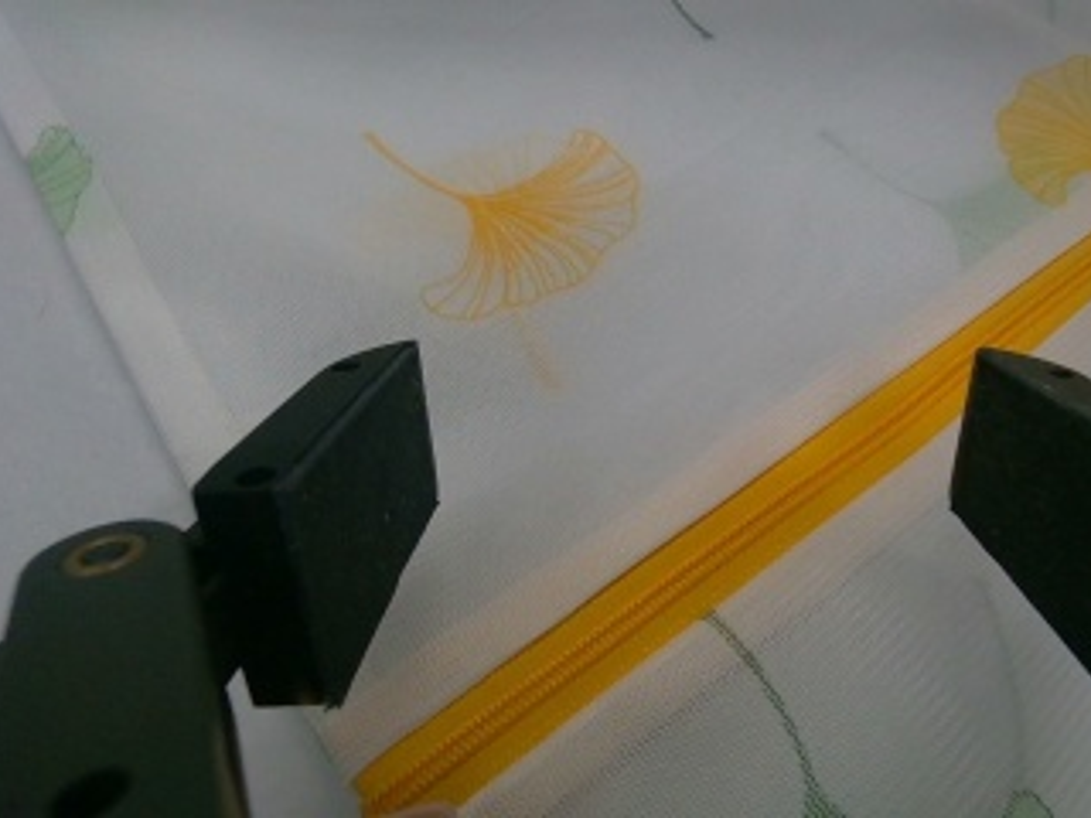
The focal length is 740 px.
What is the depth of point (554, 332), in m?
0.14
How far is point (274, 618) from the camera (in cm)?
6.9
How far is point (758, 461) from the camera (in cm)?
12.5
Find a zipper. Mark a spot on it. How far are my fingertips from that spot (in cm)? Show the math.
Where the fingertips would meet: at (677, 377), depth ≈ 10.8 cm
Zipper: at (809, 495), depth ≈ 12.3 cm
Ahead = object depth - fingertip depth = 12.3 - 10.8 = 1.5 cm
Right of the fingertips ≈ 2.3 cm
Down from the fingertips ≈ 1.9 cm
Distance = sqrt(ahead^2 + right^2 + down^2) = sqrt(1.5^2 + 2.3^2 + 1.9^2) = 3.3 cm
